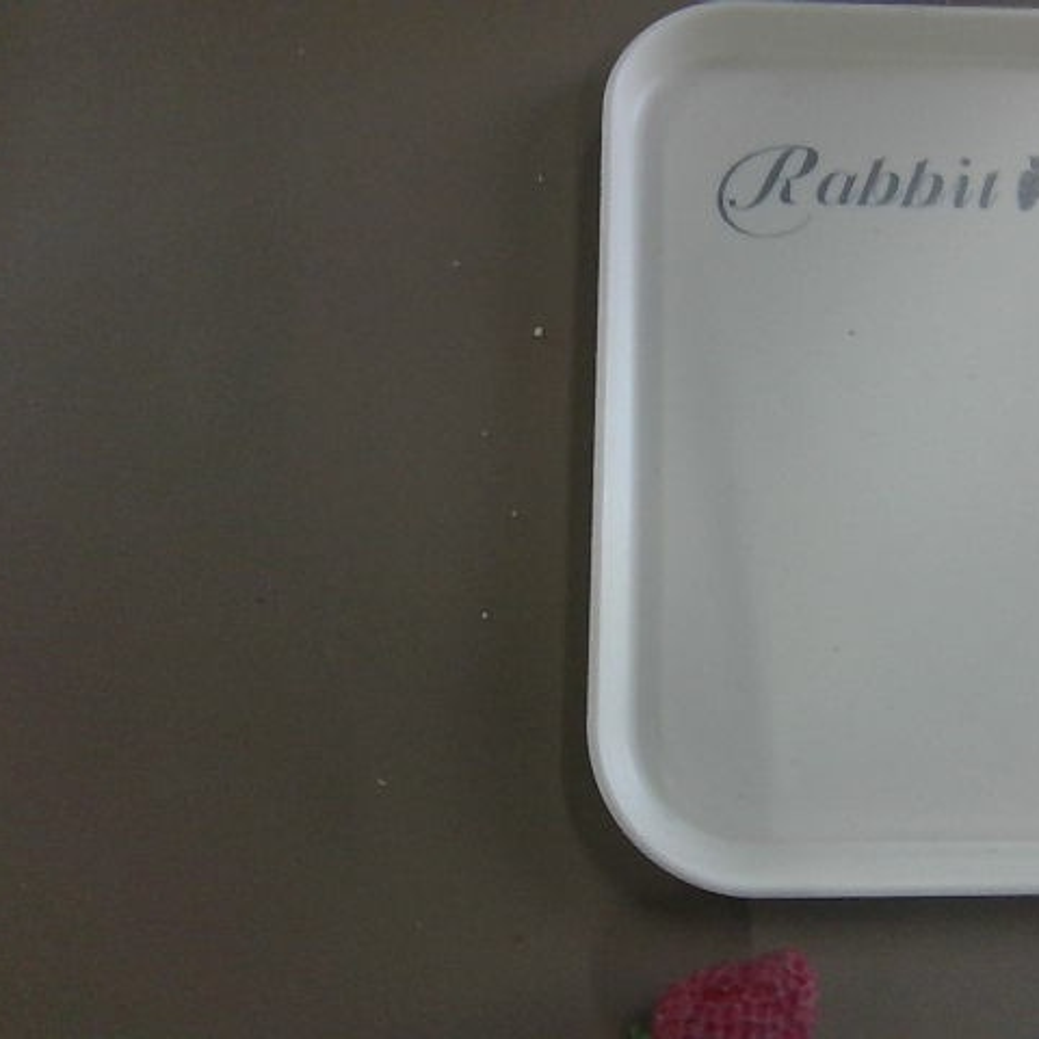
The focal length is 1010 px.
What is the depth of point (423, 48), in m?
0.27
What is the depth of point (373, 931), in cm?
20.8
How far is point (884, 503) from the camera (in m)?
0.24
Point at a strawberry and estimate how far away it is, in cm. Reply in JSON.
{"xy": [763, 996], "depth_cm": 20.0}
